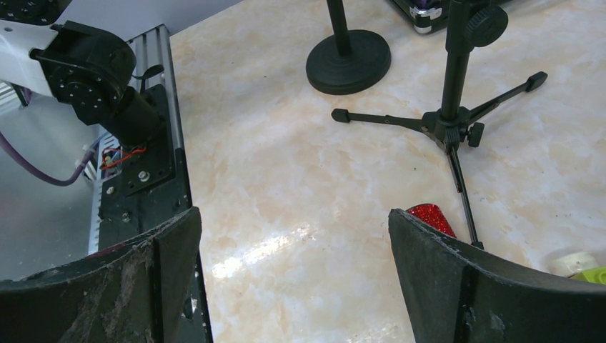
The approach depth from the fingertips to the glittery red microphone is about five centimetres.
To be level with the tripod at pixel column 478, row 21, the gripper must still advance ten centimetres.
